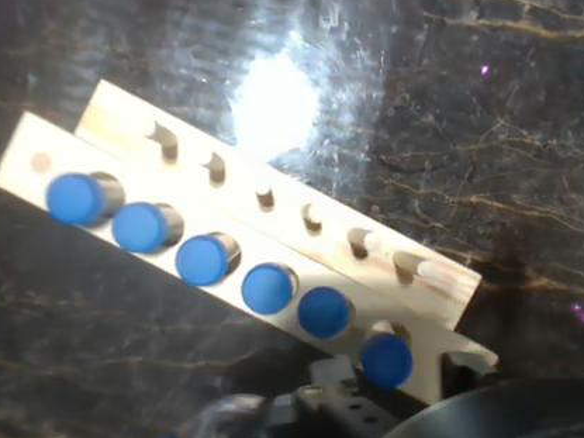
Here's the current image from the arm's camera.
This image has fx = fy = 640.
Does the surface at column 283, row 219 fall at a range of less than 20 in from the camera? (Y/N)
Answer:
Y
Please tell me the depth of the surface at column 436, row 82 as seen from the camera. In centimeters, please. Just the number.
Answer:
36.3
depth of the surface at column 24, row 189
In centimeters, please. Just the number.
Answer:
28.4
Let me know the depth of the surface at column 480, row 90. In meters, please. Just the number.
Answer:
0.363
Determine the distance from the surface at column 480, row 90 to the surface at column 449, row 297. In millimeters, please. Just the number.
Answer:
118
